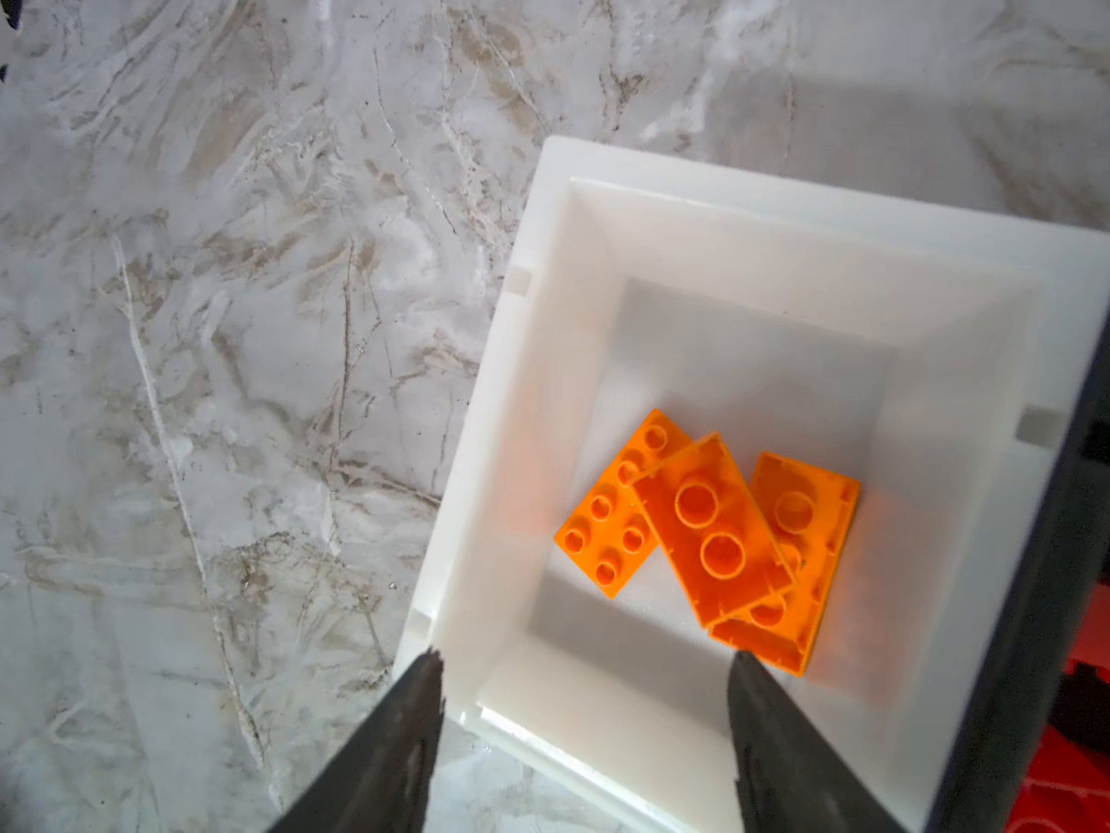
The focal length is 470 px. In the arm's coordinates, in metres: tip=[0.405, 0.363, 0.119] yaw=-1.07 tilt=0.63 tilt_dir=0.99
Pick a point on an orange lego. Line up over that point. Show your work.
Orange lego: at (606, 539)
Going straight down, the gripper lands at: (658, 567)
Offset right in the picture: about -0.017 m
Offset up in the picture: about 0.013 m
Picture right, in the arm's axes = (cos(yaw), sin(yaw)) = (cos(-1.07), sin(-1.07)) = (0.480, -0.877)
Picture up, in the arm's axes = (-sin(yaw), cos(yaw)) = (0.877, 0.480)
Move = offset right * picture right + offset up * picture up = -0.017 * (0.480, -0.877) + 0.013 * (0.877, 0.480) = (0.003, 0.021) m
Goal = tip + move = (0.405, 0.363) + (0.003, 0.021) = (0.408, 0.384) m
Distance to move = sqrt(0.003^2 + 0.021^2) = 0.021 m
Lined up already (within 0.02 m)? 0.021 >= 0.02, so no
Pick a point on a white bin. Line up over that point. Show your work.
White bin: at (870, 334)
Going straight down, the gripper lands at: (658, 567)
Offset right in the picture: about 0.074 m
Offset up in the picture: about 0.078 m
Picture right, in the arm's axes = (cos(yaw), sin(yaw)) = (cos(-1.07), sin(-1.07)) = (0.480, -0.877)
Picture up, in the arm's axes = (-sin(yaw), cos(yaw)) = (0.877, 0.480)
Move = offset right * picture right + offset up * picture up = 0.074 * (0.480, -0.877) + 0.078 * (0.877, 0.480) = (0.104, -0.027) m
Goal = tip + move = (0.405, 0.363) + (0.104, -0.027) = (0.509, 0.336) m
Distance to move = sqrt(0.104^2 + (-0.027)^2) = 0.107 m
Lined up already (within 0.02 m)? 0.107 >= 0.02, so no
